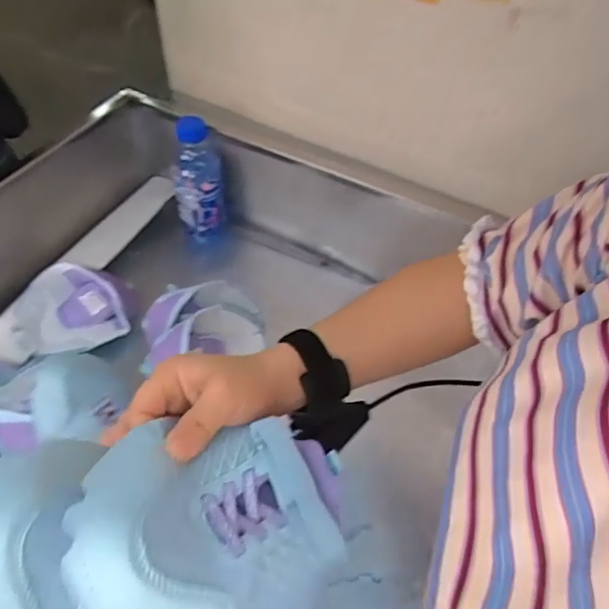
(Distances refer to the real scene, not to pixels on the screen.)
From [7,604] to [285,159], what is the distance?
62.7cm

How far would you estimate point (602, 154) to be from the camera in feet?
2.081

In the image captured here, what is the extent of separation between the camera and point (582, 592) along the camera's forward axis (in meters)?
0.233

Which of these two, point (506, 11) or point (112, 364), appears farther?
point (112, 364)

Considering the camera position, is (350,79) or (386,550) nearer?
(386,550)

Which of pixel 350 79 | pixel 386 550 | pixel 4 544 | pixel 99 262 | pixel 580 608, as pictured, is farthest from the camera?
pixel 99 262

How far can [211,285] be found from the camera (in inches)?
28.79

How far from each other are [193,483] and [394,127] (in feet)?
1.932

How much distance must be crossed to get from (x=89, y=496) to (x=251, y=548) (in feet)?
0.277

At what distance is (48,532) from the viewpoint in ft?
0.876

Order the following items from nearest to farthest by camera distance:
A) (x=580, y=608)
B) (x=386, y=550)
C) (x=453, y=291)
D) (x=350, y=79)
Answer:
1. (x=580, y=608)
2. (x=453, y=291)
3. (x=386, y=550)
4. (x=350, y=79)

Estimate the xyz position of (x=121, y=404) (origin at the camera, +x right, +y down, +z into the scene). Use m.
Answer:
(-0.213, 0.117, 0.647)

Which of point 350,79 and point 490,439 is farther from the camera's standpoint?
point 350,79

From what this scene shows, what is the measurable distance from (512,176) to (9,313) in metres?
0.668

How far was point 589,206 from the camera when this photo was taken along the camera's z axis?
1.076ft

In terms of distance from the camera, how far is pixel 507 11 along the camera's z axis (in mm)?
540

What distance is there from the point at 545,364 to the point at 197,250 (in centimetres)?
67.3

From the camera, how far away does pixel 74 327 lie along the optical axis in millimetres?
768

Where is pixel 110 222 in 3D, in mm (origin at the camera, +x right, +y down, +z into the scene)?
(-311, -131, 888)

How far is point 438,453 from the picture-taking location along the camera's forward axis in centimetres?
56.0

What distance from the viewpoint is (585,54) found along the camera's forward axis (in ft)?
1.815

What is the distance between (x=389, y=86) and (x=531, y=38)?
19.4 centimetres

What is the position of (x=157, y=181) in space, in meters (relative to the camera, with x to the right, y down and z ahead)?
(-0.252, -0.210, 0.949)
